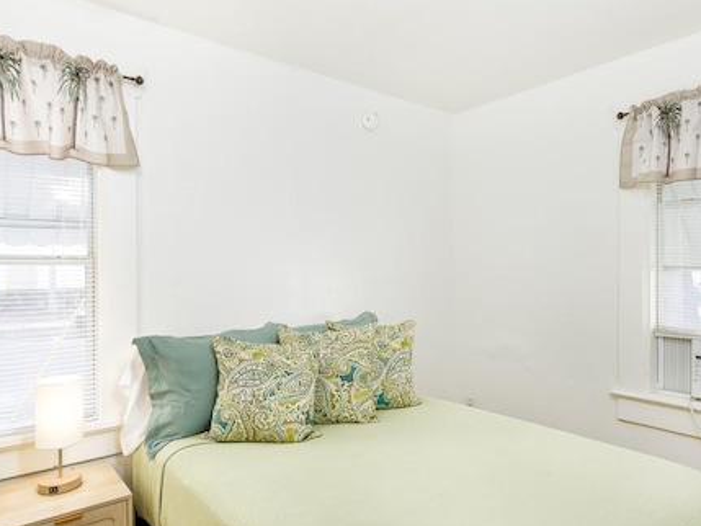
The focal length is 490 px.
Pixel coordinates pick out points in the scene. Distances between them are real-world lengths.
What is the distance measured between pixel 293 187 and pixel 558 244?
1625 mm

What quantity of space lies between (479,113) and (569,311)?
1.49 meters

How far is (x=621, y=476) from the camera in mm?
1579

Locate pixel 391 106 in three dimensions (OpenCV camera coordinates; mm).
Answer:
(267, -1015, 3301)

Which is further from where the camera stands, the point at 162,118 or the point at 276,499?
the point at 162,118

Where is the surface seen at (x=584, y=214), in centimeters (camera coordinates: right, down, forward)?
(136, -27, 288)

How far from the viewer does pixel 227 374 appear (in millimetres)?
2028

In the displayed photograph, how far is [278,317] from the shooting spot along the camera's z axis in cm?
272

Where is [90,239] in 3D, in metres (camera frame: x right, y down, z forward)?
(-1.15, -0.10, 2.19)

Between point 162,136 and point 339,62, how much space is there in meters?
1.07

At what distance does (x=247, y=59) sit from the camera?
8.80 ft

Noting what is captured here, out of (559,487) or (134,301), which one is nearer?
(559,487)

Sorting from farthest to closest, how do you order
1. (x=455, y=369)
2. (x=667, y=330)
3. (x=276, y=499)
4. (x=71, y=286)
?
(x=455, y=369)
(x=667, y=330)
(x=71, y=286)
(x=276, y=499)

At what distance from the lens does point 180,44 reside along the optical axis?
2.45 m

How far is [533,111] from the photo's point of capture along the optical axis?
3.17 metres

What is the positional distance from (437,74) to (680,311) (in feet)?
6.10

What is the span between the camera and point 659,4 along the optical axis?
87.2 inches

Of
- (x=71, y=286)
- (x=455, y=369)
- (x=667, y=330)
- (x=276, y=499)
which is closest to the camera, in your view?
(x=276, y=499)

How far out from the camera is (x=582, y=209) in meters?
2.89

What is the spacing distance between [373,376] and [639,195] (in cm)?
171

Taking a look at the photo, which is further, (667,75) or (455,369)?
(455,369)

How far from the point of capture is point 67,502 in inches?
66.9

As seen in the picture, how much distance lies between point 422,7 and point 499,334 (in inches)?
80.1
